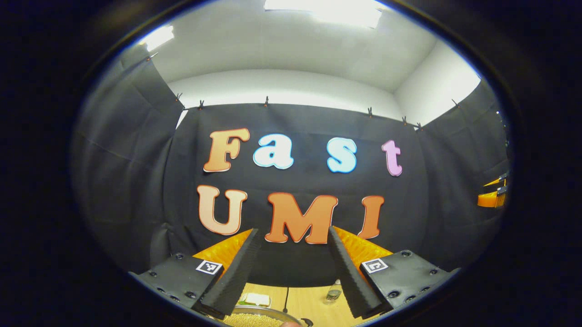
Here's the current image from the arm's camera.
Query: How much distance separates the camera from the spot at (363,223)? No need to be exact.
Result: 19 in
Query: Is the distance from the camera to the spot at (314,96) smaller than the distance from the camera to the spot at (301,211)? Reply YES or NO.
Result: NO
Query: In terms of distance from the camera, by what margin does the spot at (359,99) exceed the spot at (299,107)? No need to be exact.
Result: 23 in
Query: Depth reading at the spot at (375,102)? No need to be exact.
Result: 48 in
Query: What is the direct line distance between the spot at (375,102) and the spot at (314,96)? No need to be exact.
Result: 27 in
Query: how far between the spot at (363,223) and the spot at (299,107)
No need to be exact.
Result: 26 in
